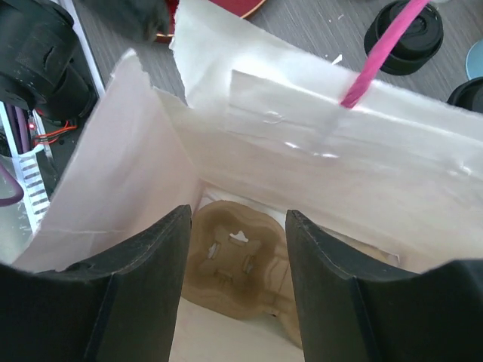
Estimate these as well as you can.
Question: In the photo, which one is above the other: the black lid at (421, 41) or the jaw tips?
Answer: the black lid at (421, 41)

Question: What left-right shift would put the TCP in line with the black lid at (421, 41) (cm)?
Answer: 22 centimeters right

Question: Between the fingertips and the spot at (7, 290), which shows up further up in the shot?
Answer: the fingertips

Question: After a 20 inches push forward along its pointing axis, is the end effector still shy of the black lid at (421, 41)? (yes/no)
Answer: no

